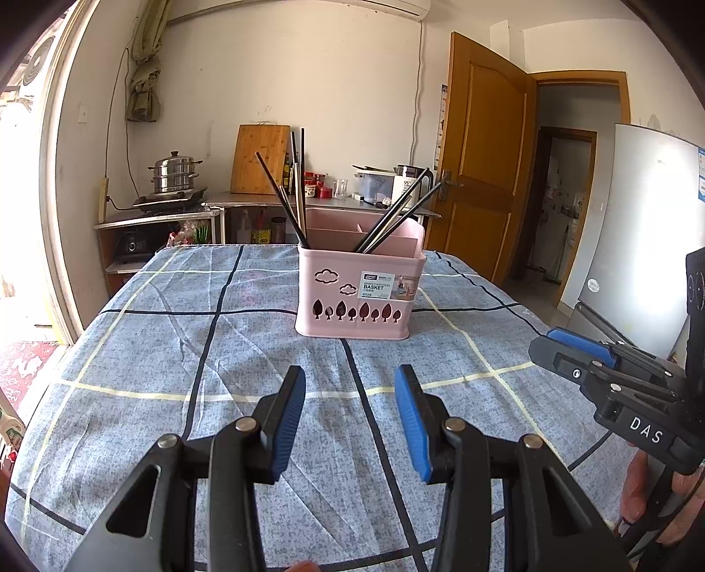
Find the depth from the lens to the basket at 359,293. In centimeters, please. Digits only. 30.7
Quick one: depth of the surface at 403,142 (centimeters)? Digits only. 151.8
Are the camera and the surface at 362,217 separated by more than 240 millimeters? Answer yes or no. yes
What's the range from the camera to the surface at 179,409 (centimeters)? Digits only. 19.3
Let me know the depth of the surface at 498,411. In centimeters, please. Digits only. 23.3
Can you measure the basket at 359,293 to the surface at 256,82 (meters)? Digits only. 1.634
